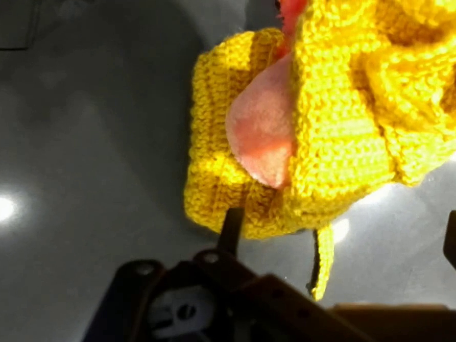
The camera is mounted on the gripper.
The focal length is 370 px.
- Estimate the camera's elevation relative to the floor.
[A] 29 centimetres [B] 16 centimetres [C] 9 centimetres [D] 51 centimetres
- [A] 29 centimetres
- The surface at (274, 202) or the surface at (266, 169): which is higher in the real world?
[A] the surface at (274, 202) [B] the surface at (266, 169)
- [B] the surface at (266, 169)
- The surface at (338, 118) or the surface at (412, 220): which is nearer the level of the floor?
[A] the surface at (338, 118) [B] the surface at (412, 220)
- [B] the surface at (412, 220)
